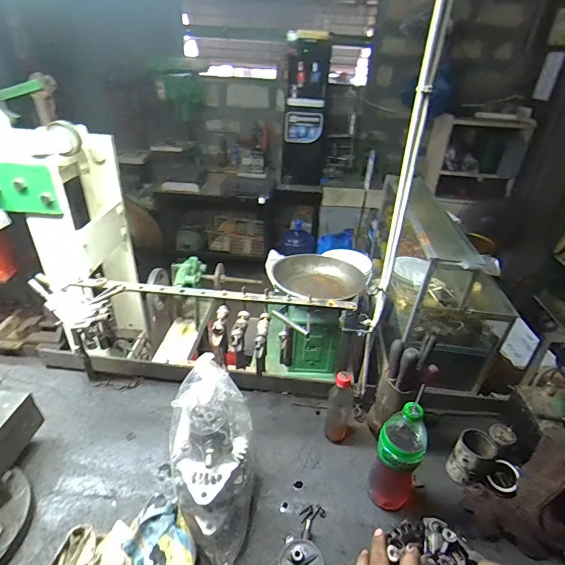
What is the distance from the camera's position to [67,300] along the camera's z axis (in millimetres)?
767

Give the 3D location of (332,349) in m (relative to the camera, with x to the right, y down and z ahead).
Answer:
(0.140, 0.188, 1.036)

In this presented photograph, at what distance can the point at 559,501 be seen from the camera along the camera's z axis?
672 mm

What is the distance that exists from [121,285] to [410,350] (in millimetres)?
597

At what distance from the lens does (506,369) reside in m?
0.99

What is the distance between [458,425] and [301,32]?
8.313 ft

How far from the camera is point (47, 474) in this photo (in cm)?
77.1

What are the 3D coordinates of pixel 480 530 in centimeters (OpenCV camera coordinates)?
(37.2, 46.8, 70.0)

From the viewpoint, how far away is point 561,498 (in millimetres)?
670

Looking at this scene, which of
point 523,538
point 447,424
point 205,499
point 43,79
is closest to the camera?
point 205,499

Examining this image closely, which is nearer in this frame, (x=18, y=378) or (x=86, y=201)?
(x=18, y=378)

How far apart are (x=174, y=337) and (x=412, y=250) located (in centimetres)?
81.3

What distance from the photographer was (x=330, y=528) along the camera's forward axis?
705 millimetres

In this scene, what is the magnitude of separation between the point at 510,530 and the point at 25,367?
1184 millimetres

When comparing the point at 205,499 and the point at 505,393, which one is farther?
the point at 505,393

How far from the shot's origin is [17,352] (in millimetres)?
1262

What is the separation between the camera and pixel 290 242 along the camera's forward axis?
2.80m

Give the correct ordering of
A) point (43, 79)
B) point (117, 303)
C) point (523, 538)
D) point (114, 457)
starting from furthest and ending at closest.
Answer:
1. point (117, 303)
2. point (43, 79)
3. point (114, 457)
4. point (523, 538)

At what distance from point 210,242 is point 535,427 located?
8.167 ft

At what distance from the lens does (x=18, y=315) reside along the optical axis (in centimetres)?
133.2

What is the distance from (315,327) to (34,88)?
3.540 ft

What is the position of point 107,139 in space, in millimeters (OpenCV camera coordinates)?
(-519, -424, 1105)

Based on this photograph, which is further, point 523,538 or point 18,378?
point 18,378
